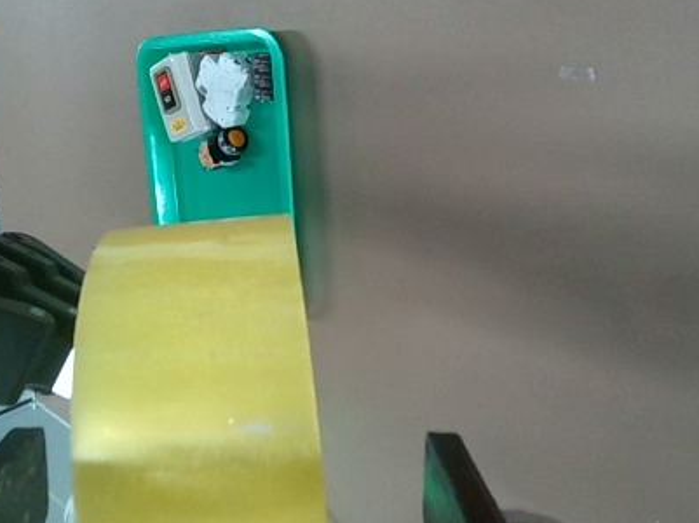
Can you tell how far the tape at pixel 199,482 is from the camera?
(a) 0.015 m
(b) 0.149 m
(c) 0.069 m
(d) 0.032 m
b
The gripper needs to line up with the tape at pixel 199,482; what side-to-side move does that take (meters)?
left 0.009 m
